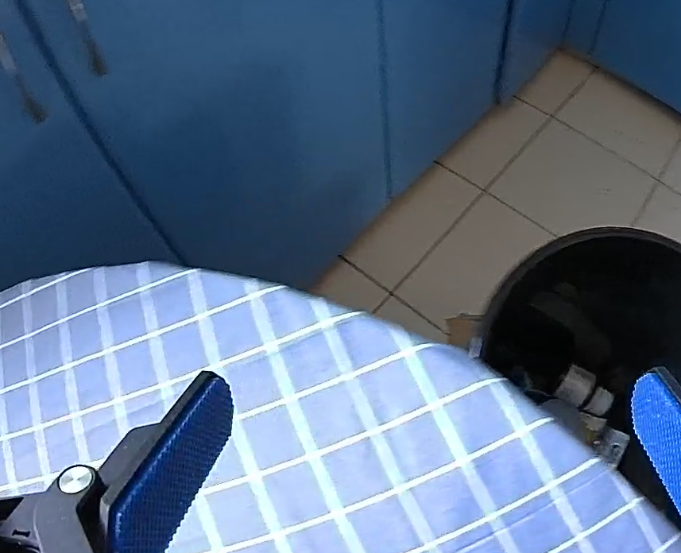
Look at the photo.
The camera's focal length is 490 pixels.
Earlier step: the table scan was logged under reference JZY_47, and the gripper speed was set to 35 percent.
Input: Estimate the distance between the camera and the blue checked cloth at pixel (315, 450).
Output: Depth: 191 mm.
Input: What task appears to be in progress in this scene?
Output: The gripper may be clearing items from the table into the bin, although it holds nothing visible.
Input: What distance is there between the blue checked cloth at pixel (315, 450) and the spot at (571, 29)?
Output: About 1269 mm.
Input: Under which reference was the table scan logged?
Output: JZY_47
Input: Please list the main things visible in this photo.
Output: Checked cloth, gripper jaws, cabinets, tiled floor, black bin
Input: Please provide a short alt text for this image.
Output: Robot gripper above a kitchen table
